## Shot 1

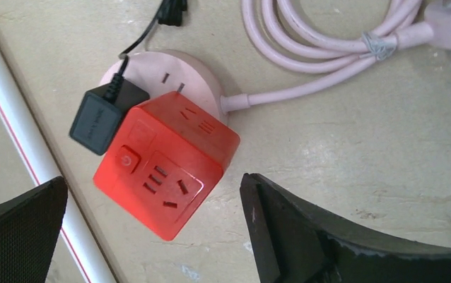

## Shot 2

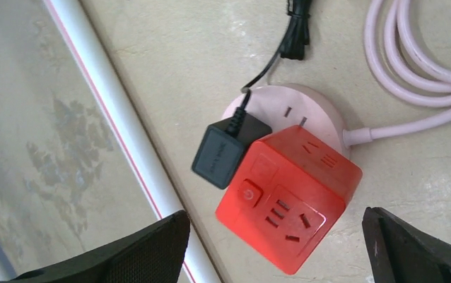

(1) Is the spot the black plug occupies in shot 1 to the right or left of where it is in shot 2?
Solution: left
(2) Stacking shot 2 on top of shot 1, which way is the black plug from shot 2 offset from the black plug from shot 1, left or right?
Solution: right
